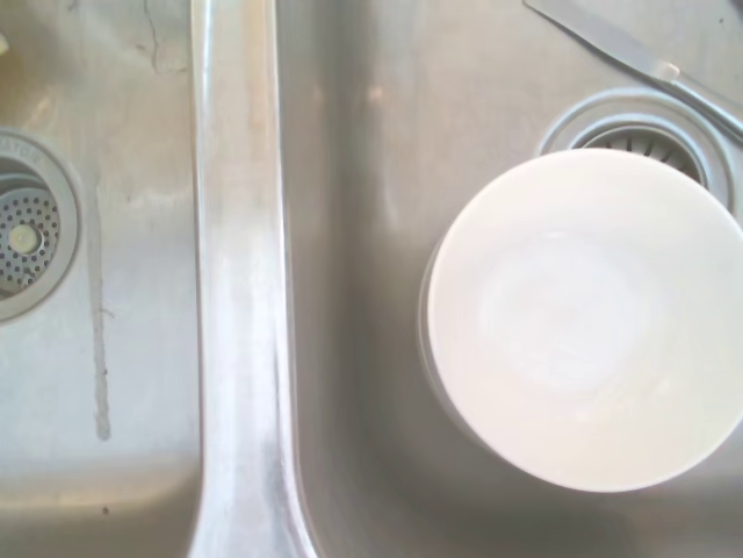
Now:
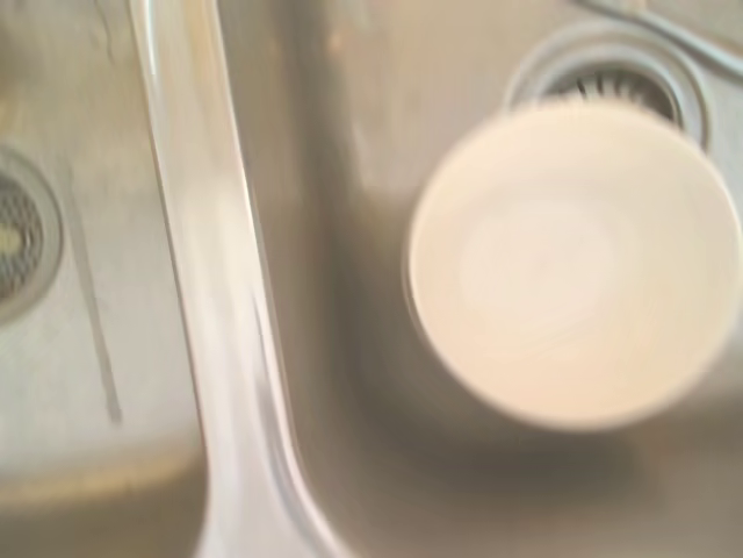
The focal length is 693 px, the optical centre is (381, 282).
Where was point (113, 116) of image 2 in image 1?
[147, 127]
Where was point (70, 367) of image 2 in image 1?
[65, 374]
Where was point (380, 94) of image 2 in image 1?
[413, 133]
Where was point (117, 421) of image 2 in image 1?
[106, 435]
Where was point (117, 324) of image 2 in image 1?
[121, 334]
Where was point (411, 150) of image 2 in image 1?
[439, 190]
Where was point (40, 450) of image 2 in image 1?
[20, 458]
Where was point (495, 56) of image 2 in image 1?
[529, 109]
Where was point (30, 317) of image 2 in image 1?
[32, 318]
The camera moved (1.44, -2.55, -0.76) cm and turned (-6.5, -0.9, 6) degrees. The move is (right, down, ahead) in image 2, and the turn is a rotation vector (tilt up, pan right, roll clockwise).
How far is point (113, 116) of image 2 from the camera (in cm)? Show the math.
In image 1: (147, 127)
Lens distortion: small
With the camera's turn undone = (147, 127) rotated by (6.5, 0.9, -6) degrees = (133, 69)
Shift in y = 69 - 116 = -47 px
Pixels from centre = 69 - 282 = -213 px
Depth = (focal length * move down - pixels from centre * move ahead) / shift = (693 * (-2.55) - (-213) * (-0.76)) / (-47) = (-1767.15 - 161.88) / (-47) = -1929.03 / (-47) = 41.0 cm
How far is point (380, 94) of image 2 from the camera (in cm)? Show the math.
In image 1: (413, 133)
Lens distortion: small
With the camera's turn undone = (413, 133) rotated by (6.5, 0.9, -6) degrees = (405, 45)
Shift in y = 45 - 94 = -49 px
Pixels from centre = 45 - 282 = -237 px
Depth = (focal length * move down - pixels from centre * move ahead) / shift = (693 * (-2.55) - (-237) * (-0.76)) / (-49) = (-1767.15 - 180.12) / (-49) = -1947.27 / (-49) = 39.7 cm
